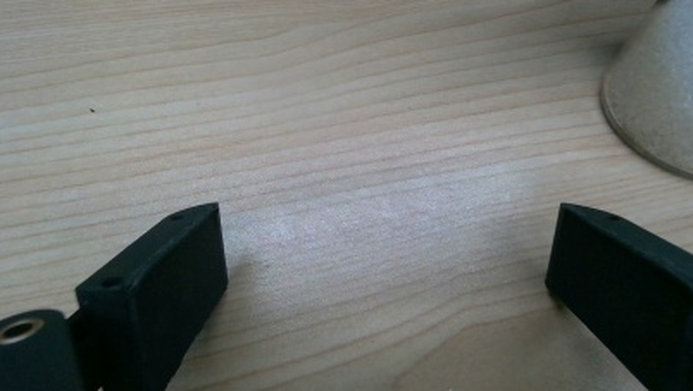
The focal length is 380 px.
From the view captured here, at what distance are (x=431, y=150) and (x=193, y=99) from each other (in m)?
0.043

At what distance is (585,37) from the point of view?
2.96 inches

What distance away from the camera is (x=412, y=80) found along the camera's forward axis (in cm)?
6.9

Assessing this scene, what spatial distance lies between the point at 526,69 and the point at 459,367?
0.056m

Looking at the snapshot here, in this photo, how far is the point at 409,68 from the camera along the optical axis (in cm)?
7.1

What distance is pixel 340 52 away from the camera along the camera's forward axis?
2.87 inches

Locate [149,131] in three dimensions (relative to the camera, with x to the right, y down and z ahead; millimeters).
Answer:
(-33, -11, 63)

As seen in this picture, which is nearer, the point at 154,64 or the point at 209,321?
the point at 209,321

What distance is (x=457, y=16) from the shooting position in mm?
78

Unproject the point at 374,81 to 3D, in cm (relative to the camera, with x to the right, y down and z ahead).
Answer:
(0.5, -2.1, 6.9)

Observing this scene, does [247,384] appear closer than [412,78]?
Yes

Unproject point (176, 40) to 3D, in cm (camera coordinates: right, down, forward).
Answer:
(-3.4, -3.1, 7.4)

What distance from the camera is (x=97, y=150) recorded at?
0.201 feet

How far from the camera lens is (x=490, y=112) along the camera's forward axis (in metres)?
0.065

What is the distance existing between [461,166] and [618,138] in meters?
0.028

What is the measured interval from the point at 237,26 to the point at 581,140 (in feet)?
0.224

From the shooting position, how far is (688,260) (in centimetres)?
3.0

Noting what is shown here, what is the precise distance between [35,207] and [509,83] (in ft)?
0.266

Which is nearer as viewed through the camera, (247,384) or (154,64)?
(247,384)

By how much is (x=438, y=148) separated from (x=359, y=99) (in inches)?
0.67

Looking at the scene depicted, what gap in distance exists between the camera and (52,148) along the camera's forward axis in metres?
0.061
